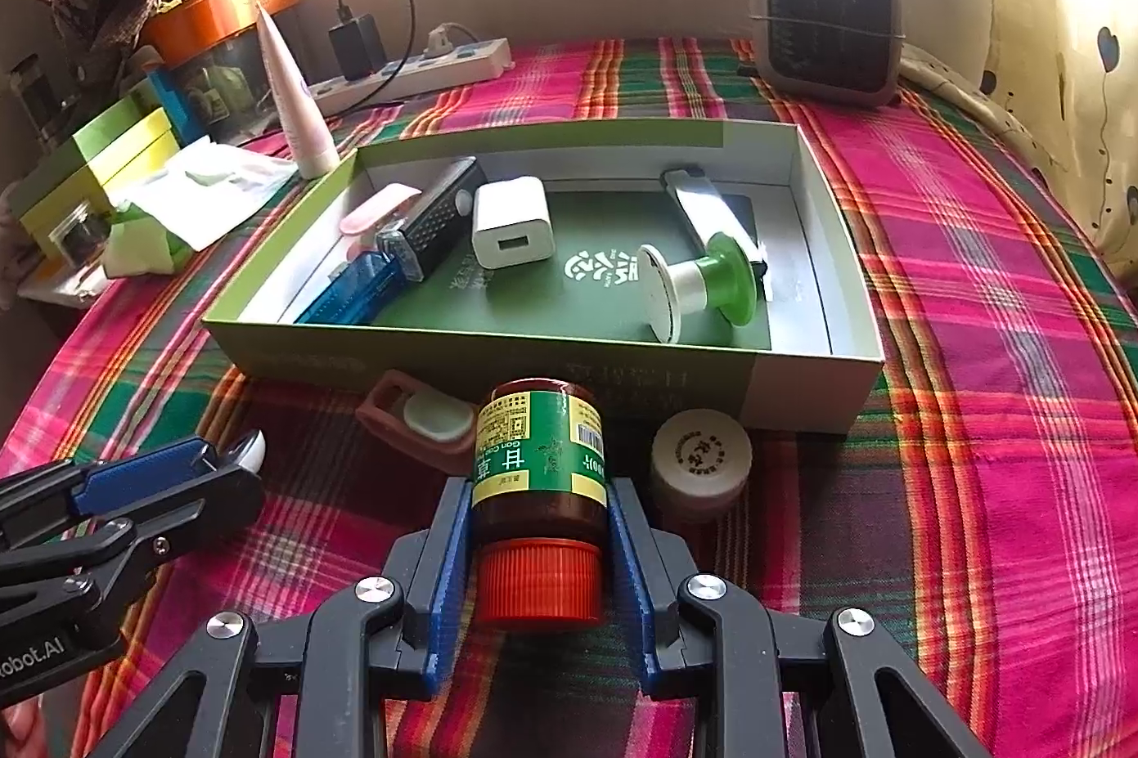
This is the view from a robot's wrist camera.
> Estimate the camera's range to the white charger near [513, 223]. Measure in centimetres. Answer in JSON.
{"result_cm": 19.9}
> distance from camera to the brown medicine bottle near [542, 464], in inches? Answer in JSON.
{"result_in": 4.1}
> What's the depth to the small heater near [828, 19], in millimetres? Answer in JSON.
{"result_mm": 247}
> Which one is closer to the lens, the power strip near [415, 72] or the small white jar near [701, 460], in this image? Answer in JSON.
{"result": "small white jar"}
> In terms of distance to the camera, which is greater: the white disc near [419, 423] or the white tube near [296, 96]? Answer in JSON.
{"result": "white tube"}
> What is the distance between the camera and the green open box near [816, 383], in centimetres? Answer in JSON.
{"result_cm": 12.0}
